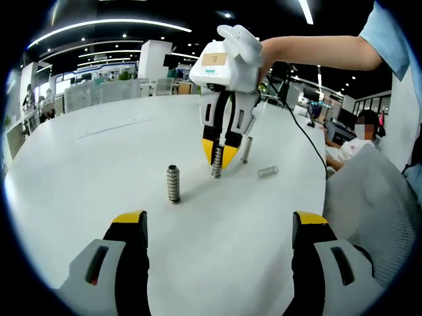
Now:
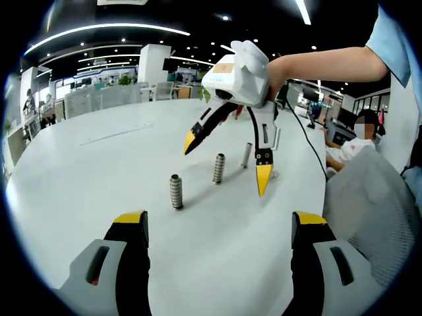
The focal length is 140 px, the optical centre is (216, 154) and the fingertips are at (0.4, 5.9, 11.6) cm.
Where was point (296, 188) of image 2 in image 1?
[296, 184]
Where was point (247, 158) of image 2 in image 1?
[247, 152]
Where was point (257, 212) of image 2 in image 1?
[256, 209]
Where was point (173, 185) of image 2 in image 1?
[170, 177]
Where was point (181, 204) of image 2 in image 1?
[178, 197]
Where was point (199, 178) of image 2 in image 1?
[198, 171]
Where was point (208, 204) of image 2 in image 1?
[206, 198]
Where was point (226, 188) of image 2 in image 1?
[225, 182]
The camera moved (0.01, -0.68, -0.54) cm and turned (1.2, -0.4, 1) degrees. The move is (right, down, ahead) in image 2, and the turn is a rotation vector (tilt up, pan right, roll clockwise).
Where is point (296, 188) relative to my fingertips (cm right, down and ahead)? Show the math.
In image 1: (296, 184)
Lens distortion: too large to triangulate
Depth ≈ 25.9 cm
Right of the camera ≈ 17.1 cm
Down from the camera ≈ 7.5 cm
From the fingertips = (right, down, depth) - fingertips = (17.1, 7.5, 25.9) - (0.4, 5.9, 11.6) = (16.7, 1.6, 14.3) cm
Would closing now pinch that exact spot? no
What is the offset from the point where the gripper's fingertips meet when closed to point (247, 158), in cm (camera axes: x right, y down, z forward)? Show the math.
In image 1: (247, 152)
Lens distortion: small
Corrected for the turn = (247, 152) rotated by (-1.2, 0.4, -1) degrees = (248, 154)
Parallax in y = 154 - 158 = -4 px, too small to triangulate
Depth ≈ 30.0 cm
Right of the camera = (x - centre x) · depth / focal length = (247 - 216) · 30.0 / 140 = 6.6 cm
Down from the camera = (y - centre y) · depth / focal length = (158 - 154) · 30.0 / 140 = 0.9 cm
From the fingertips = (right, down, depth) - fingertips = (6.6, 0.9, 30.0) - (0.4, 5.9, 11.6) = (6.2, -5.0, 18.4) cm
Would closing now pinch that exact spot? no
